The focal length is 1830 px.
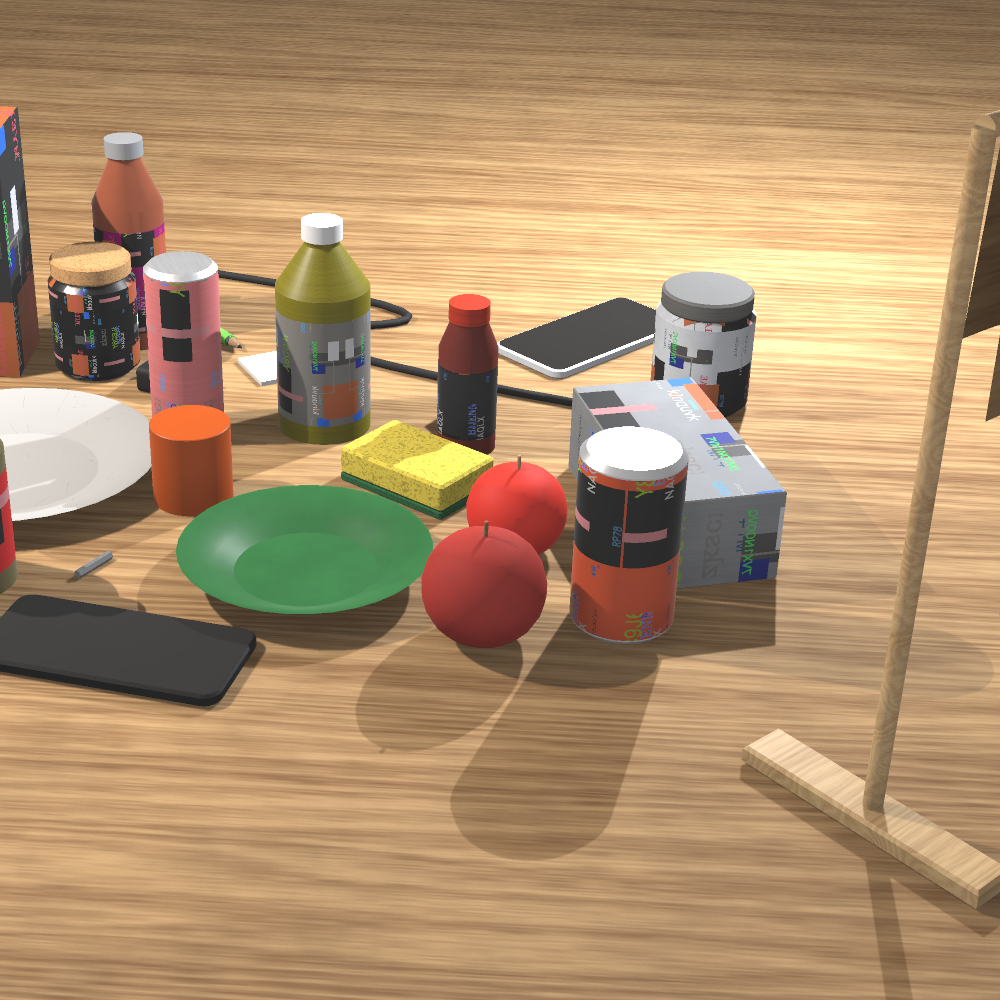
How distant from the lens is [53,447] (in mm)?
1334

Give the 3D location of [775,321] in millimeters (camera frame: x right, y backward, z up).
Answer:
(240, -1595, 155)

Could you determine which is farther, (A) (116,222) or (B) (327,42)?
(B) (327,42)

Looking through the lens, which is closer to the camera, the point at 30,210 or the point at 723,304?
the point at 723,304

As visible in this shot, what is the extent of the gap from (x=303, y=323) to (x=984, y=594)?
50.9 cm

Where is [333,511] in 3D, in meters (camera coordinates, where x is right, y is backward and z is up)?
(-0.113, -1.248, -0.008)

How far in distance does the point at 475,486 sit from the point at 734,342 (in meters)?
0.285

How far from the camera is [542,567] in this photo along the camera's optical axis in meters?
1.116

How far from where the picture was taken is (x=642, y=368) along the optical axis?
1500 mm

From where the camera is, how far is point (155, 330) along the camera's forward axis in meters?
1.312

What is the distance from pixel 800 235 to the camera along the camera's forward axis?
178.5cm

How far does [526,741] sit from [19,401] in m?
0.539

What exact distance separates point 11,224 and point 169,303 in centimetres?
18.9

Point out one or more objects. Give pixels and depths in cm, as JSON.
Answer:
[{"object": "phone", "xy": [122, 649], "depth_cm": 109.9}]

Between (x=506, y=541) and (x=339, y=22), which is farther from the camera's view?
(x=339, y=22)

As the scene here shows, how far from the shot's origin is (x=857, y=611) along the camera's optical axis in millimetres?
1181

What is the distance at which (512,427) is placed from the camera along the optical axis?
139.7 centimetres

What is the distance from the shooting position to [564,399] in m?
1.430
